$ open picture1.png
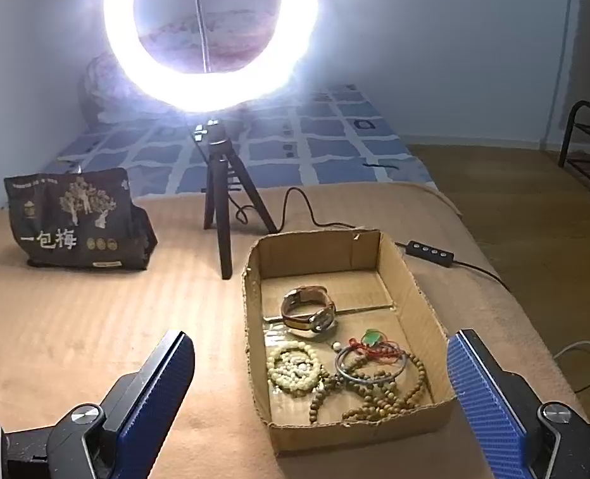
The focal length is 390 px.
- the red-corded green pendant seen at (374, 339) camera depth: 16 inches
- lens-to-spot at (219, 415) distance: 13 inches
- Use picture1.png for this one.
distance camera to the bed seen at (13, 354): 15 inches
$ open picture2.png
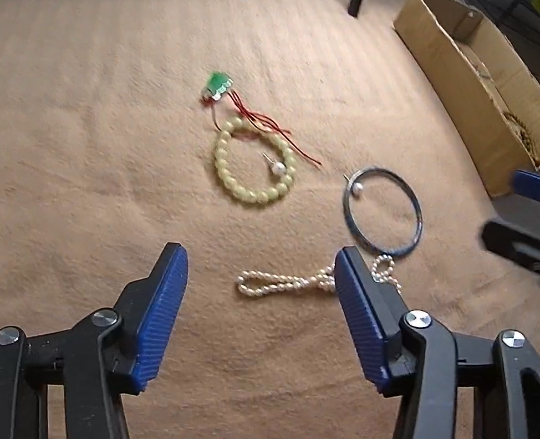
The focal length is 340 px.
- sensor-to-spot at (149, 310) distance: 3 inches
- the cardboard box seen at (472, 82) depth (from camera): 11 inches
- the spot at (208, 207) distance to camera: 8 inches
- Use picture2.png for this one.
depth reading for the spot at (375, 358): 3 inches
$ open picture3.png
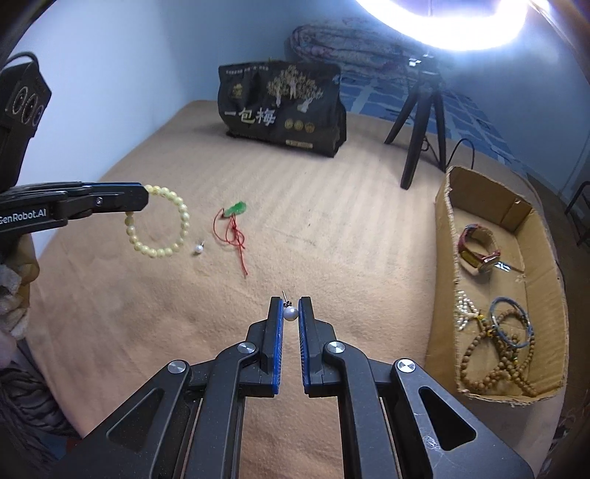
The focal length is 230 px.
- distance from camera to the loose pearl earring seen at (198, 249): 9 inches
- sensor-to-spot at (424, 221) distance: 10 inches
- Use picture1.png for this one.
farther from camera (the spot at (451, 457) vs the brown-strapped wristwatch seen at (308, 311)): the brown-strapped wristwatch seen at (308, 311)
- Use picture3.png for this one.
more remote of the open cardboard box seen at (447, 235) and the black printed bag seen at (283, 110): the black printed bag
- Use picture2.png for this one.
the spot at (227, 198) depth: 8 inches
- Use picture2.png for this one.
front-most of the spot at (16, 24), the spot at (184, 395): the spot at (184, 395)
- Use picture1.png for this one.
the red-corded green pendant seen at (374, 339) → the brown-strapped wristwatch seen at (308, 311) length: 3 inches
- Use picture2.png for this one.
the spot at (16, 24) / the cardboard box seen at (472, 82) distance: 17 inches
